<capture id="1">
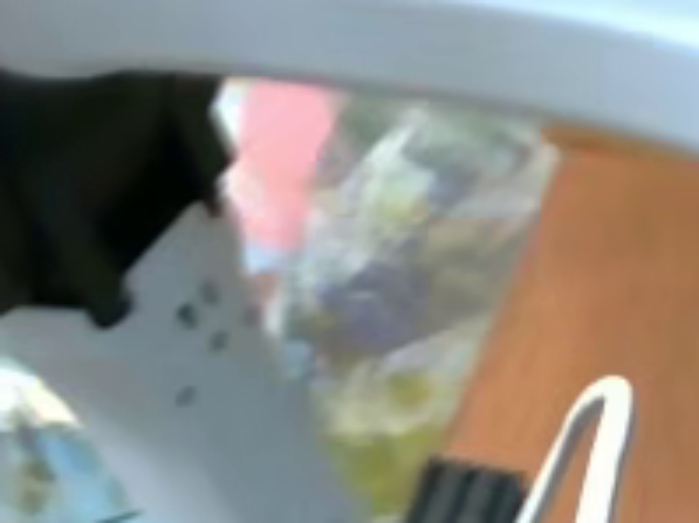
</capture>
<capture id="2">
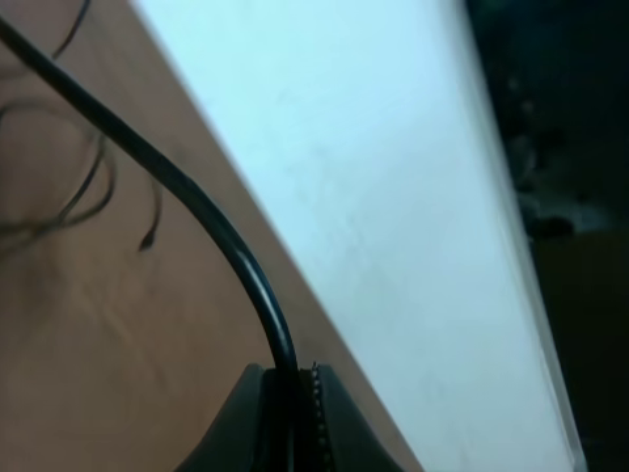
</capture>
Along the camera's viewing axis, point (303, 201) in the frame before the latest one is 112.8 cm out.
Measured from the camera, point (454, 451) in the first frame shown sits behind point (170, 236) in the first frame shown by 40.2 cm.
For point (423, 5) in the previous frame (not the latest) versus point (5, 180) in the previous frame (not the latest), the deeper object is point (5, 180) in the previous frame (not the latest).
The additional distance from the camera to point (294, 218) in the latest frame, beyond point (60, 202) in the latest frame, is 31.9 cm.
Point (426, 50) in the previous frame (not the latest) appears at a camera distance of 19.2 cm.
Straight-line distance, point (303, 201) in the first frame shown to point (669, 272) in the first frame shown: 42.1 cm.
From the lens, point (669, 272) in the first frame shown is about 81.3 cm away.
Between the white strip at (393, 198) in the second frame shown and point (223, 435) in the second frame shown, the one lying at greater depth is the white strip at (393, 198) in the second frame shown.
